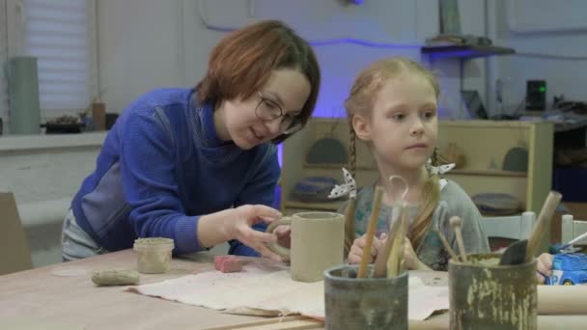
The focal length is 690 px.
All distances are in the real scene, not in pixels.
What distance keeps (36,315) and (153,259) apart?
1.02 feet

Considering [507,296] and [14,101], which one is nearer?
[507,296]

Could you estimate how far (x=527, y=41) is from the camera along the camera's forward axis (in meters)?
6.58

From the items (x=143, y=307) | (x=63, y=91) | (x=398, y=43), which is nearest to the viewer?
(x=143, y=307)

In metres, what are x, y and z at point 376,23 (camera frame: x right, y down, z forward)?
(0.63, -1.08, 5.29)

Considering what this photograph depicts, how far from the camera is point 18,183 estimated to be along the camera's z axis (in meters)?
2.66

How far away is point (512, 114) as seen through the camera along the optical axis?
6.37 metres

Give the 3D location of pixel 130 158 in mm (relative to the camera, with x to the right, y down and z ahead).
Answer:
(-356, -14, 1519)

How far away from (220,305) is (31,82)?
80.3 inches

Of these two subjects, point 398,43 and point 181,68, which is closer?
point 181,68

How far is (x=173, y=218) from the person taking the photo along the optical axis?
1465mm

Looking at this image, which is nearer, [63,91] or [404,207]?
[404,207]

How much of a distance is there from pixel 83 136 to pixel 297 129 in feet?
5.04

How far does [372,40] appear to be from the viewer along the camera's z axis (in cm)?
525

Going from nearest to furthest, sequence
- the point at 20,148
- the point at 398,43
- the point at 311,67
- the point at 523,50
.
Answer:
1. the point at 311,67
2. the point at 20,148
3. the point at 398,43
4. the point at 523,50

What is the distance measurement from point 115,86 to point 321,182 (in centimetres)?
138

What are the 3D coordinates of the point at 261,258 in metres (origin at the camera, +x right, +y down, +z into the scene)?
(-0.07, 0.20, 1.49)

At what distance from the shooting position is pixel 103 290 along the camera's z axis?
1.20 m

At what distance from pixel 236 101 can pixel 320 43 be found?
10.6ft

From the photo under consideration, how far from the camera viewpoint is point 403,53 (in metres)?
5.59

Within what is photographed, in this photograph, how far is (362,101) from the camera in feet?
5.65

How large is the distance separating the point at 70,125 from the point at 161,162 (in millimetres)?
1487

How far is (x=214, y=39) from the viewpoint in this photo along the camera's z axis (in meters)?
3.82
